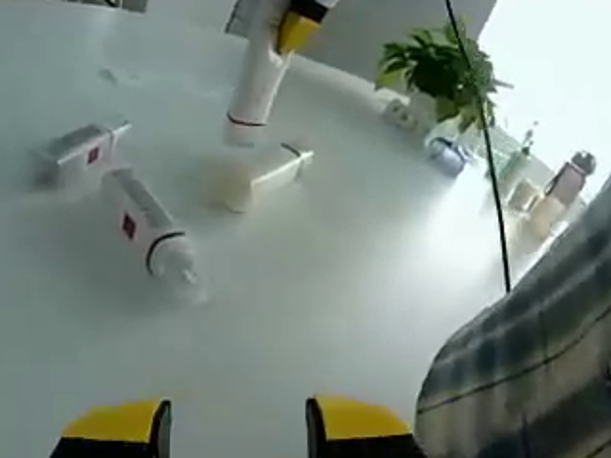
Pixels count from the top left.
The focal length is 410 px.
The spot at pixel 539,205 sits 0.964 m from the camera.
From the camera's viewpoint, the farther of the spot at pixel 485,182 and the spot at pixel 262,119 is the spot at pixel 485,182.
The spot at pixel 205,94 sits 0.593 m from the camera.
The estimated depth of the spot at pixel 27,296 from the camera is 0.190 m.
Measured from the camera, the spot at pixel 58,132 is 0.329 m away.
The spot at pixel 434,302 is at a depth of 0.413 m.
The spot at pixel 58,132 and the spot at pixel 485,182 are 1.132 m apart.
